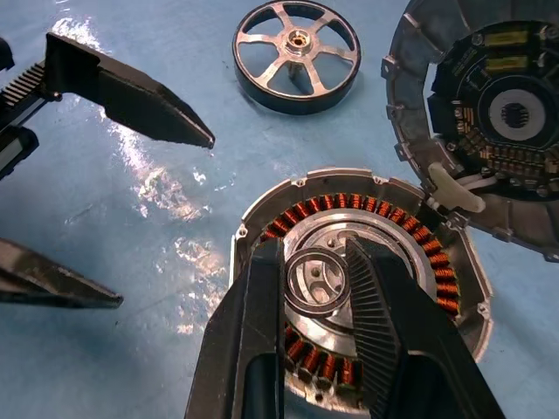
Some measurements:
Point <117, 250> or point <429, 273>: which one is nearer the camera?
Answer:
From the camera's viewpoint, the closer of point <117, 250> and point <429, 273> is point <429, 273>.
Point <493, 235> or point <64, 127>: which one is nearer the camera?
Answer:
From the camera's viewpoint, the closer of point <493, 235> and point <64, 127> is point <493, 235>.
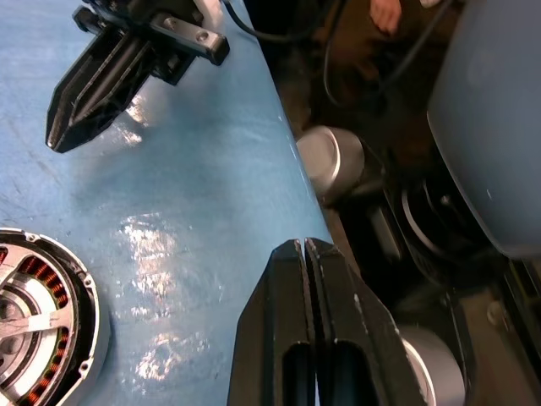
Point <212, 94> or point <87, 21>: which one is nearer the camera?
Answer:
From the camera's viewpoint, the closer of point <212, 94> and point <87, 21> is point <87, 21>.
Point <161, 302> or point <229, 72>: which one is nearer the camera?
Answer:
From the camera's viewpoint, the closer of point <161, 302> and point <229, 72> is point <161, 302>.
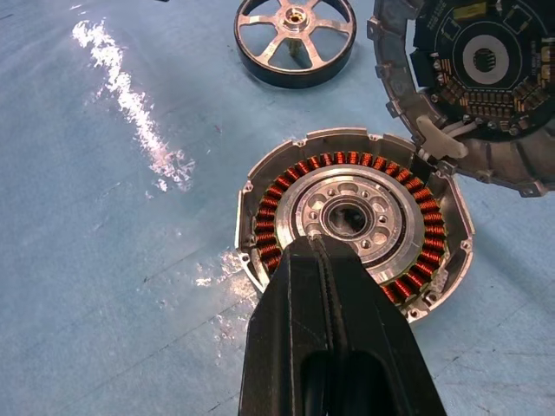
Point <271, 281> or point <127, 223>: which one is nearer the camera?
Answer:
From the camera's viewpoint, the closer of point <271, 281> and point <127, 223> is point <271, 281>.
Point <254, 344> or point <154, 243>: which one is nearer the camera?
Answer:
From the camera's viewpoint, the closer of point <254, 344> and point <154, 243> is point <254, 344>.
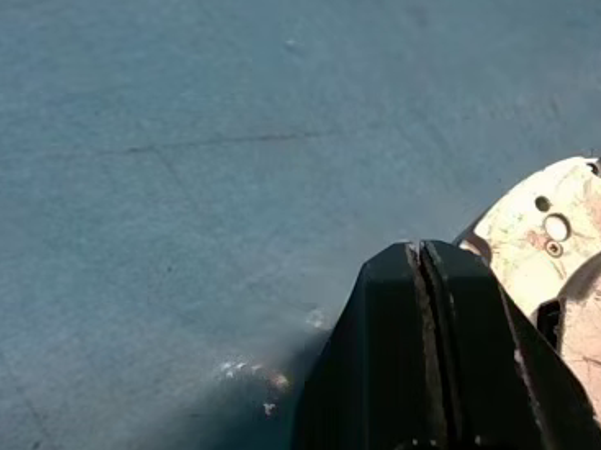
Point <439, 95> or point <28, 189>: which one is nearer the camera?
Answer:
From the camera's viewpoint, the closer of point <439, 95> and point <28, 189> is point <28, 189>.
Point <285, 103> or point <588, 247>: which one is nearer the camera?
Answer:
From the camera's viewpoint, the closer of point <285, 103> and point <588, 247> is point <588, 247>.
